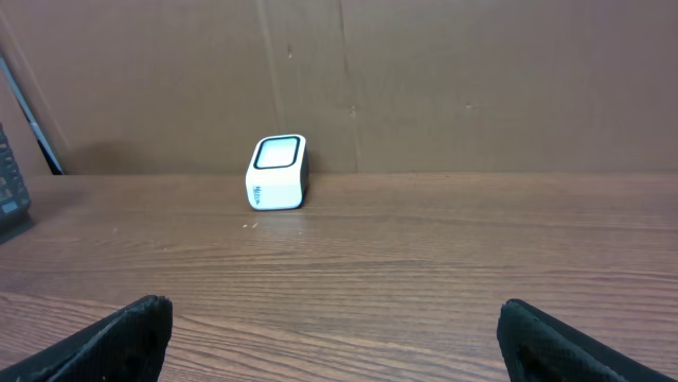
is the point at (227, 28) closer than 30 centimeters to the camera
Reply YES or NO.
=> NO
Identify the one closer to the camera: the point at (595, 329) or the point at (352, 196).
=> point at (595, 329)
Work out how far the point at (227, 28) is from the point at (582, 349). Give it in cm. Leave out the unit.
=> 67.3
